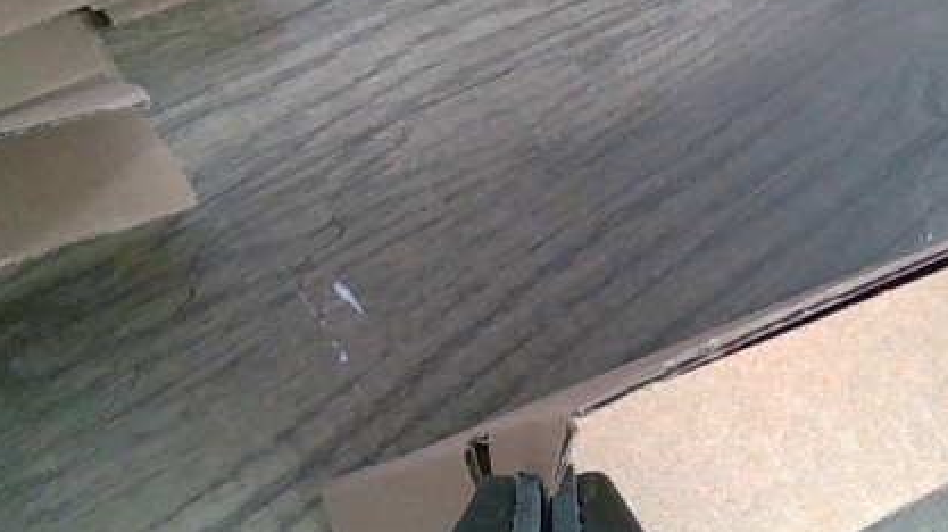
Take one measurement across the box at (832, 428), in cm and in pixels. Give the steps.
Physical size ≈ 3.1 cm
Opposite edges: (785, 309), (870, 524)
Size in the image = √((870 − 785)² + (524 − 309)²) = 231 px
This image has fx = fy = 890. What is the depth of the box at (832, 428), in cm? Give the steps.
Depth = focal length × physical size ÷ size in the image = 890 × 3.1 ÷ 231 = 11.9 cm
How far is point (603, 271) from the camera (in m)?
0.284
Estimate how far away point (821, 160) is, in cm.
32.9
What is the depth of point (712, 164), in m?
0.313
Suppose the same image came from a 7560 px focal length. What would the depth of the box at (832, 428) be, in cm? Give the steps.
Depth = focal length × physical size ÷ size in the image = 7560 × 3.1 ÷ 231 = 101.5 cm
